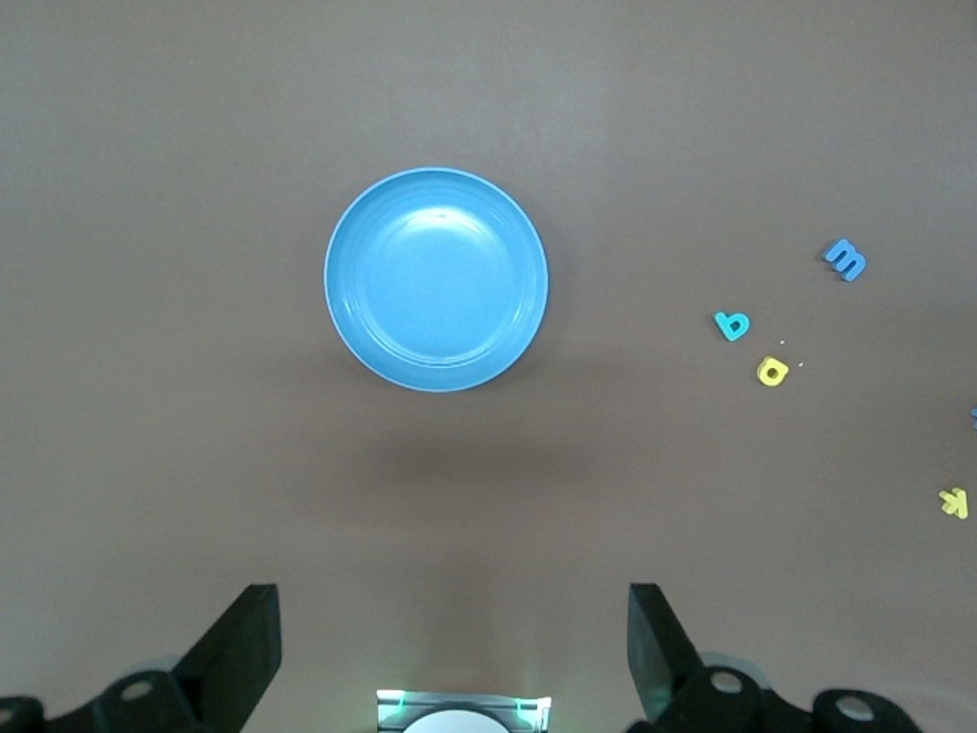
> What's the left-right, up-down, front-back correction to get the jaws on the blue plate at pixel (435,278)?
Left: 0.043 m; up: 0.115 m; forward: 0.389 m
